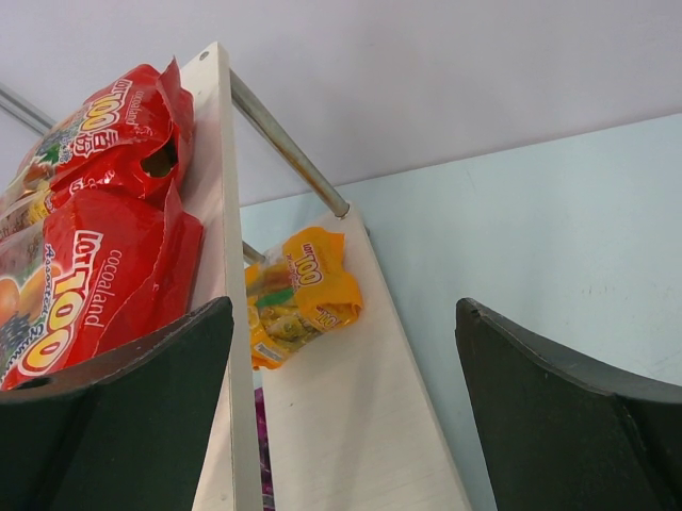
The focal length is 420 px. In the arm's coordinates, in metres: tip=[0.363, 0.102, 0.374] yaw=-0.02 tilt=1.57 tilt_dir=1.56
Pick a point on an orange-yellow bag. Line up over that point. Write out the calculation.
Orange-yellow bag: at (299, 293)
Spot straight below the gripper: (542, 481)
Gap right in the picture ≈ -0.192 m
Gap up in the picture ≈ 0.196 m
Picture right, in the arm's axes = (cos(yaw), sin(yaw)) = (cos(-0.02), sin(-0.02)) = (1.000, -0.020)
Picture up, in the arm's axes = (-sin(yaw), cos(yaw)) = (0.020, 1.000)
Move = gap right · picture right + gap up · picture up = -0.192 · (1.000, -0.020) + 0.196 · (0.020, 1.000) = (-0.188, 0.200) m
New position = tip + move = (0.363, 0.102) + (-0.188, 0.200) = (0.175, 0.302) m
Distance to move = √((-0.188)² + 0.200²) = 0.274 m
Lined up already (within 0.02 m)? 0.274 ≥ 0.02, so no
